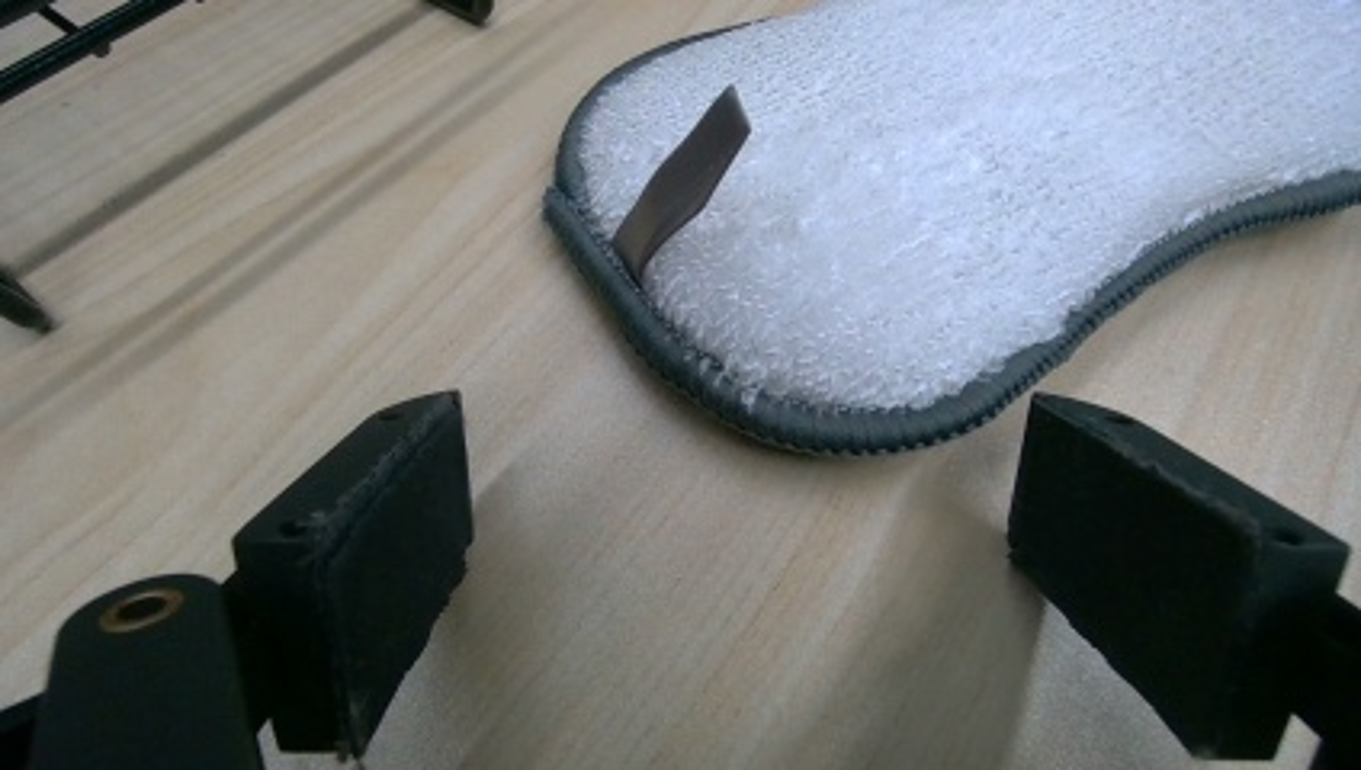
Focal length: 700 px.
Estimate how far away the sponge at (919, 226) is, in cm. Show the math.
True size ≈ 12.4 cm
Edges: (553, 226), (1266, 226)
Size in the image = 1266 − 553 = 713 px
Depth = focal length × true size / size in the image = 700 × 12.4 / 713 = 12.2 cm
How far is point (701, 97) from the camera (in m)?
0.136
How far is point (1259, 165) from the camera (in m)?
0.122
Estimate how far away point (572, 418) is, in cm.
11.3
